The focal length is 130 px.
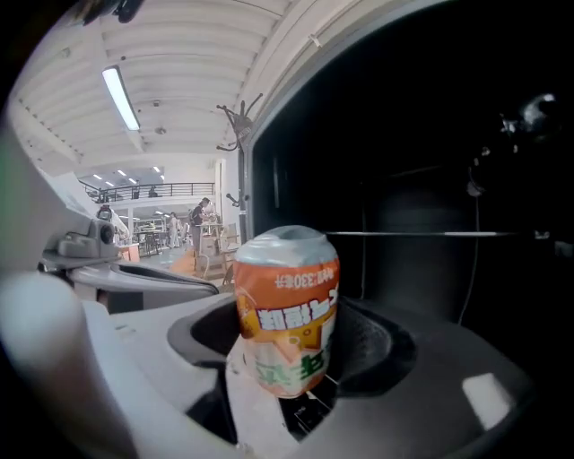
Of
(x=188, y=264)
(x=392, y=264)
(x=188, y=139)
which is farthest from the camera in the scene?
(x=188, y=139)

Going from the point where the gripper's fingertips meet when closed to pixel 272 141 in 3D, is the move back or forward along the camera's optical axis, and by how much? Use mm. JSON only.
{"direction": "forward", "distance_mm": 75}

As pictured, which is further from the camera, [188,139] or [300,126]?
[188,139]

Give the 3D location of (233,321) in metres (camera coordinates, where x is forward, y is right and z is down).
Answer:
(0.071, -0.034, 0.058)

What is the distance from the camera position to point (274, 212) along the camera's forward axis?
215 mm

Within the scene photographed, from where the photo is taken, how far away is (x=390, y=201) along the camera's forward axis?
0.967 feet

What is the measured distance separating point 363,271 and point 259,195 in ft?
1.186

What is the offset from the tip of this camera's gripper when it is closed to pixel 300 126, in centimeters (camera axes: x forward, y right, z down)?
(4.7, 2.3, -18.6)

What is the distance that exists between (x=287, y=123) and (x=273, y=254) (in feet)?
0.541

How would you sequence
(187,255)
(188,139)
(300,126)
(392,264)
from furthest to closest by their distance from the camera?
(188,139)
(187,255)
(392,264)
(300,126)

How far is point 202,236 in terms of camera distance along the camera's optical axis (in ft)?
9.557

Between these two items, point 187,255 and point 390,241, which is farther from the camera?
point 187,255

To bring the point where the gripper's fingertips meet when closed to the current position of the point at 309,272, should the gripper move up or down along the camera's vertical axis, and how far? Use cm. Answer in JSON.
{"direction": "up", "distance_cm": 3.3}

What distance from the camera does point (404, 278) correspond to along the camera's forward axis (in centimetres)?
27.0

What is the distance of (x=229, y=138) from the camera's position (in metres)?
2.370

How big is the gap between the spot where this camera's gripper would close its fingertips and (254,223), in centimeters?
11.8

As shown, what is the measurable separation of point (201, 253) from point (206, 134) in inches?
104.16

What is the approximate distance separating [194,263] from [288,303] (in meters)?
0.823

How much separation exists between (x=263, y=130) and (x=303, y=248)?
0.175 meters

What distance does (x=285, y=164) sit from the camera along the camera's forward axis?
22.4 centimetres

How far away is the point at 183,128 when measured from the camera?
1.870 meters

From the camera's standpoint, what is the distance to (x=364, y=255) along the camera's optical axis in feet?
1.187

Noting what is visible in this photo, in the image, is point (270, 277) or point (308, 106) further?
point (308, 106)

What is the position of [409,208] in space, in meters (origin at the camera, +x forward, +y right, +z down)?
(0.258, 0.290, -0.047)

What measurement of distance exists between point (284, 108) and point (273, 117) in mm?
20

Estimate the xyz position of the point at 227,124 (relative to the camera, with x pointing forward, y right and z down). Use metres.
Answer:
(2.120, -1.175, -2.017)

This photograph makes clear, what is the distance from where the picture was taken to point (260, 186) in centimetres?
20.3
